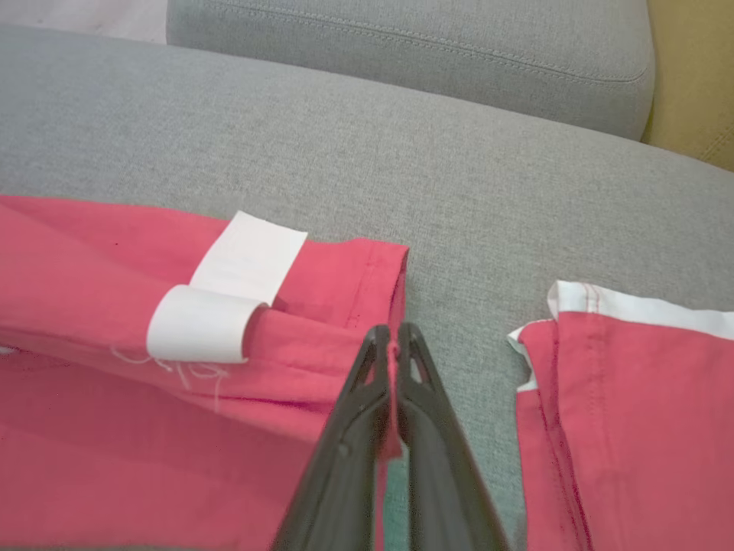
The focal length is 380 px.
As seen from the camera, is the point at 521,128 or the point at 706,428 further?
the point at 521,128

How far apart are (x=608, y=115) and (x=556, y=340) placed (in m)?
0.35

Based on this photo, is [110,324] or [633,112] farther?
[633,112]

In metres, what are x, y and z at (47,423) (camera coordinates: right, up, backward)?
(-0.120, -0.056, -0.140)

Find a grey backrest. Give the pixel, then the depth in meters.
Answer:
(394, 53), 0.388 meters

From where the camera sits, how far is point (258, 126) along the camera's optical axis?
241 millimetres

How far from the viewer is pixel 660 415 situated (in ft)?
0.42

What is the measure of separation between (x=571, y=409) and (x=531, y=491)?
3.6 cm

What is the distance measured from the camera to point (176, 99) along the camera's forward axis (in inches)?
10.01

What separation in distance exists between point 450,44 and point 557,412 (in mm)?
365

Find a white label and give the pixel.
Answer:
(226, 291)

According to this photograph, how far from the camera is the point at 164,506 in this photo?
12.6 centimetres

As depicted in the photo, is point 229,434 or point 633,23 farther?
point 633,23

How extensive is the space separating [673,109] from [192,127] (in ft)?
1.50

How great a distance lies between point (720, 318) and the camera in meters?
0.15

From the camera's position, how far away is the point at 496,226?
0.21m

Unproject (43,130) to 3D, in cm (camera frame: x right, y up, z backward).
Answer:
(-18.9, 8.5, -23.1)

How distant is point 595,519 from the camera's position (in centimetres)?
10.8

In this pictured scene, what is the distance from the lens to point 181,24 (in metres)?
0.43
